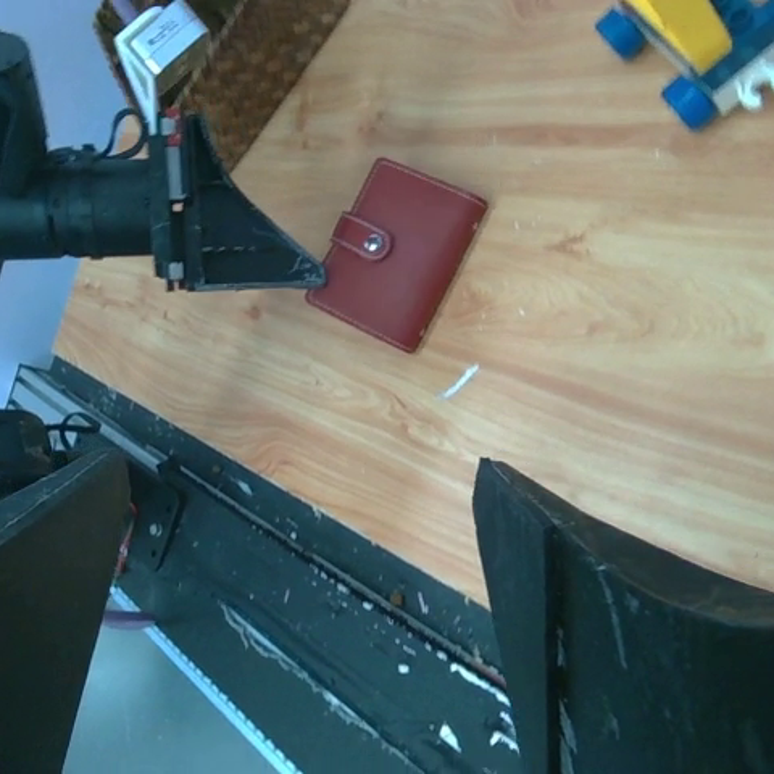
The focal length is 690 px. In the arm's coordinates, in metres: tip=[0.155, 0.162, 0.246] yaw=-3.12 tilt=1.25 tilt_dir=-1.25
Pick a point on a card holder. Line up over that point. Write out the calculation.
Card holder: pixel (405, 229)
Going straight down, the gripper lands at: (666, 520)
Offset right in the image ≈ -0.120 m
Offset up in the image ≈ 0.180 m
Image right, in the arm's axes = (cos(yaw), sin(yaw)) = (cos(-3.12), sin(-3.12)) = (-1.000, -0.022)
Image up, in the arm's axes = (-sin(yaw), cos(yaw)) = (0.022, -1.000)
Move = offset right * image right + offset up * image up = -0.120 * (-1.000, -0.022) + 0.180 * (0.022, -1.000) = (0.124, -0.177) m
Target = tip + move = (0.155, 0.162) + (0.124, -0.177) = (0.279, -0.015) m
Distance to move = sqrt(0.124^2 + (-0.177)^2) = 0.216 m
Lined up to begin with (within 0.02 m)? 0.216 >= 0.02, so no
